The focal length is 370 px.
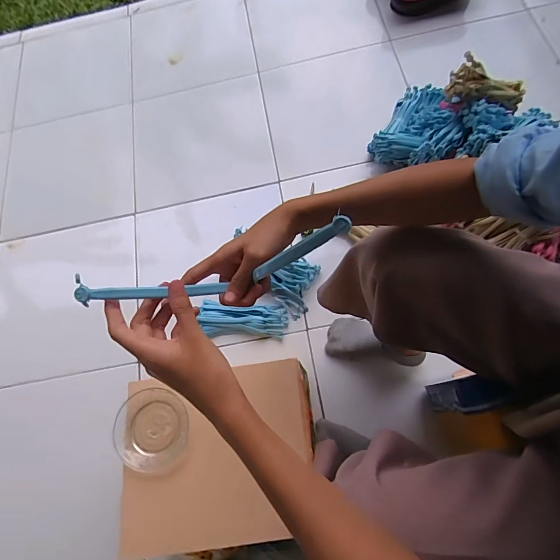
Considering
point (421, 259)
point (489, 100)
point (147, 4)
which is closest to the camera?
point (421, 259)

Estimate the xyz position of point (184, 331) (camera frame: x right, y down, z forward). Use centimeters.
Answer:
(-7.7, 4.2, 29.9)

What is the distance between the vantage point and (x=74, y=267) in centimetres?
97.8

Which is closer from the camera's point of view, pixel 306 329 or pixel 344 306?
pixel 344 306

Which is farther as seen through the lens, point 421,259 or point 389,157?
point 389,157

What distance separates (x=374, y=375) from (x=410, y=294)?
1.307 feet

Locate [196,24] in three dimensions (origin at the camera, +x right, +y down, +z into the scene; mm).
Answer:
(-287, -880, 1267)

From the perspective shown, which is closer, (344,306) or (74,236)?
(344,306)

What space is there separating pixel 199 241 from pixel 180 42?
0.84 metres

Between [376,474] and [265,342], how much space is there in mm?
489

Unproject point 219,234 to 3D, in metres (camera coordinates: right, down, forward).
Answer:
(-0.163, -0.123, 0.994)

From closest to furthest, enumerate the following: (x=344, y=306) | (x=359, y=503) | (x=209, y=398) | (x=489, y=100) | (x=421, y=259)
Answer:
(x=209, y=398) → (x=359, y=503) → (x=421, y=259) → (x=344, y=306) → (x=489, y=100)

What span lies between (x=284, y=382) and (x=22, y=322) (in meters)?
0.78

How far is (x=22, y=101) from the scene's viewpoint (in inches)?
44.70

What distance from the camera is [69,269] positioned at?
974 mm

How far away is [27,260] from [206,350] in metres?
0.91

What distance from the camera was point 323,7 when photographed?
47.41 inches

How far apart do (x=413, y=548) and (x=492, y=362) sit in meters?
0.25

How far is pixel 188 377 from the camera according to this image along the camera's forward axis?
29.0 centimetres

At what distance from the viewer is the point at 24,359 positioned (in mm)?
934

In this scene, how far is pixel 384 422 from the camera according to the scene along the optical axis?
0.78 meters

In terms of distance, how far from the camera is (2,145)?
115.3cm

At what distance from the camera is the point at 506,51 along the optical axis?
1.13 m
